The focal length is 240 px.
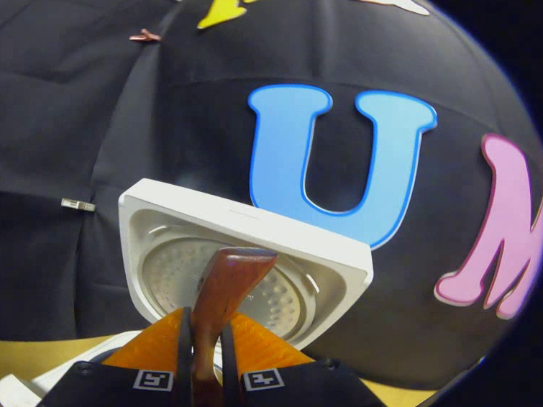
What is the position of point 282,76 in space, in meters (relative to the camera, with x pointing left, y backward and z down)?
(-0.039, -0.362, -0.257)

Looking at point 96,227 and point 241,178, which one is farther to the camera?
point 96,227

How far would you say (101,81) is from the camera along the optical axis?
0.436 meters

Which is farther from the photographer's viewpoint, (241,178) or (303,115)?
(241,178)

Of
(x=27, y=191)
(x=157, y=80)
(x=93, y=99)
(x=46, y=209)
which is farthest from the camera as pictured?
(x=157, y=80)

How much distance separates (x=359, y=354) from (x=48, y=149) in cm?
91.8

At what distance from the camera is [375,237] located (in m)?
0.333

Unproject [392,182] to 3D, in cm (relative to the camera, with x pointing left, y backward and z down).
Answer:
(-18.7, -31.3, -3.6)

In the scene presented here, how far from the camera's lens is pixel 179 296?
0.640ft

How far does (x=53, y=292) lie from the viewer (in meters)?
0.406

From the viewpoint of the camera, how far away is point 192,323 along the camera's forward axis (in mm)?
102

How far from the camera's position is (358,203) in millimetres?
344

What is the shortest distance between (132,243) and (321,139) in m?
0.320

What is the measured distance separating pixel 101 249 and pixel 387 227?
655mm

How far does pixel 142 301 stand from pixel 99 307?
508mm

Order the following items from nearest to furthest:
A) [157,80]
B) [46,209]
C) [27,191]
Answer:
1. [27,191]
2. [46,209]
3. [157,80]

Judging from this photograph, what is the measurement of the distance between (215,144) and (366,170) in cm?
29.8

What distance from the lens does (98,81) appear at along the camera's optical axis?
0.426 metres

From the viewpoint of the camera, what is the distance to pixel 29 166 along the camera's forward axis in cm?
31.6

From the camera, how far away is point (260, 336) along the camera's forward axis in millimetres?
99

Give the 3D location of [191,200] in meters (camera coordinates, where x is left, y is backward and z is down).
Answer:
(0.061, -0.169, -0.002)

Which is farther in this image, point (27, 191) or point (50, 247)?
point (50, 247)

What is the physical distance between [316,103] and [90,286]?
0.753m
